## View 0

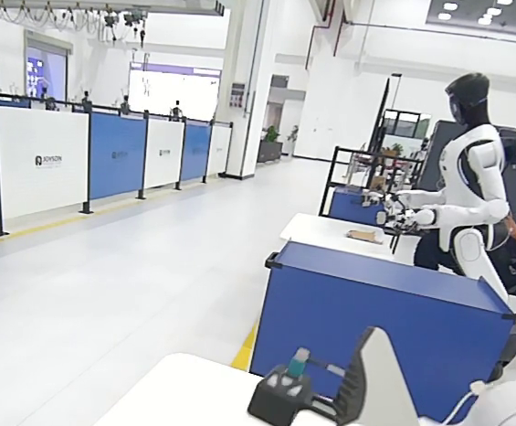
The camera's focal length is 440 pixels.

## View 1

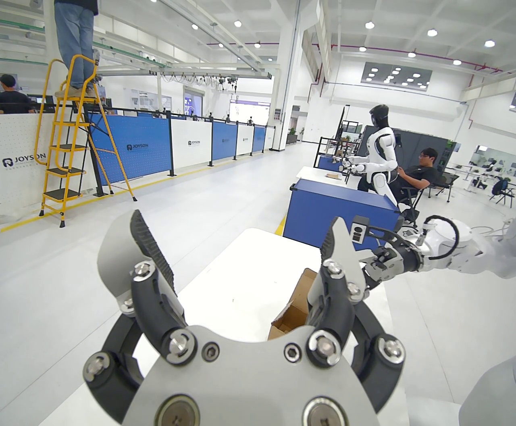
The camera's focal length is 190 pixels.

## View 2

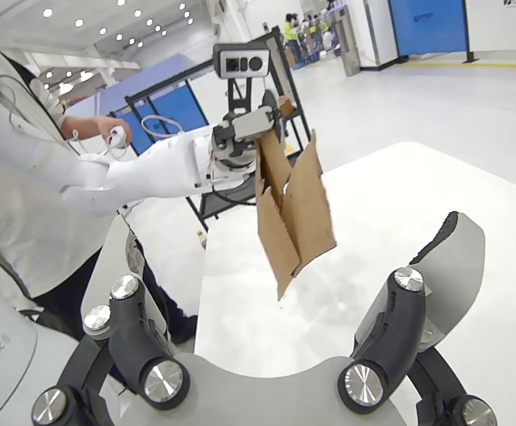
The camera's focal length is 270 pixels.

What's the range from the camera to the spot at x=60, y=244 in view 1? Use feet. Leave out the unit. 5.4
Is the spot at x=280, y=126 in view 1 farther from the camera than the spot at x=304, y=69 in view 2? Yep.
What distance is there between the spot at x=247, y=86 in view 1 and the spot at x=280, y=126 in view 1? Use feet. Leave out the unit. 5.9
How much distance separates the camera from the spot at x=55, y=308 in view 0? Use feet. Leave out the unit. 7.9
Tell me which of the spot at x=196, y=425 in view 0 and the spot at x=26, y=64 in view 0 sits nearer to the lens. spot at x=196, y=425 in view 0
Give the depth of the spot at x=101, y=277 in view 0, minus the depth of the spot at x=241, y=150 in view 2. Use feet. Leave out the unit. 9.0
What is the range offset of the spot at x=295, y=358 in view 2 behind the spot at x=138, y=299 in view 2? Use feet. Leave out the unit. 0.9
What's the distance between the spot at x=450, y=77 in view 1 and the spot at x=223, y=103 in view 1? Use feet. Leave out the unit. 23.7
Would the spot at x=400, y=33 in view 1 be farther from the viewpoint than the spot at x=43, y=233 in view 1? Yep.
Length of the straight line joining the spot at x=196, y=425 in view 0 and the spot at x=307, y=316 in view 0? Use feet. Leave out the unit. 2.1
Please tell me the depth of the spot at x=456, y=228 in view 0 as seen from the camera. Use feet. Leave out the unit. 8.6
